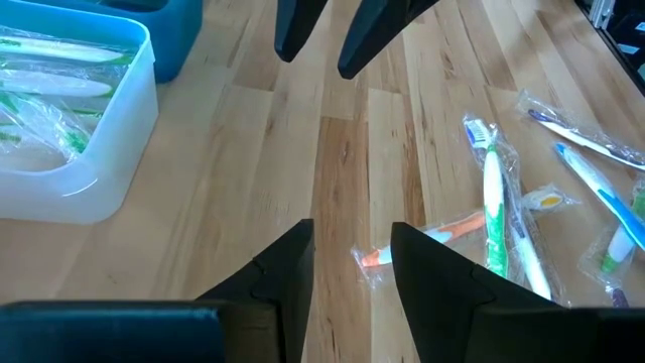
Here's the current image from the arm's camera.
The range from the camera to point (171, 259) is 0.20 metres.
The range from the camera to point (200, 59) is 0.31 metres.
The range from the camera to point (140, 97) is 0.22 metres.
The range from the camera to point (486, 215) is 0.25 metres.
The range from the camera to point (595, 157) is 0.33 metres.
